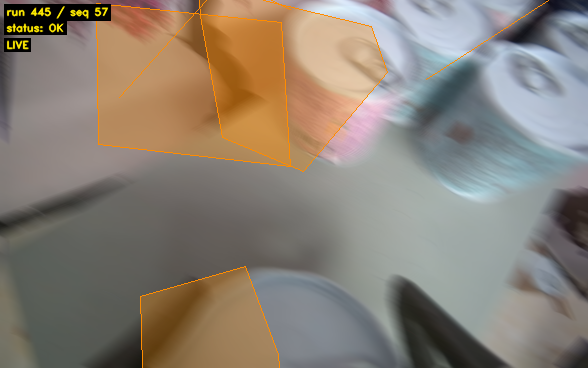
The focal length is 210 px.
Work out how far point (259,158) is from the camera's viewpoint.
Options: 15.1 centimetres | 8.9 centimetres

15.1 centimetres

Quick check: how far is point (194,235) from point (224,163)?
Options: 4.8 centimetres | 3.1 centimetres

4.8 centimetres

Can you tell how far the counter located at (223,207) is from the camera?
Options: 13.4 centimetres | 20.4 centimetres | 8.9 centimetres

13.4 centimetres

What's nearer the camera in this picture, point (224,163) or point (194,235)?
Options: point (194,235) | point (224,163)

point (194,235)

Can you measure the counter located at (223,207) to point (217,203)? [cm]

0.5 centimetres

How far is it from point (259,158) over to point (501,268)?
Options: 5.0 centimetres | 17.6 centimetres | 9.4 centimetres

17.6 centimetres

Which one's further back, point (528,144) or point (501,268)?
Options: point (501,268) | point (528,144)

point (501,268)

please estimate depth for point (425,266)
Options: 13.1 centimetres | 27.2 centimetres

13.1 centimetres

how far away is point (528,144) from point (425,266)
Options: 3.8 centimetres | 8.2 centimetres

8.2 centimetres

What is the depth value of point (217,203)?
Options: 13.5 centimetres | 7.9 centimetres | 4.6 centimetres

13.5 centimetres

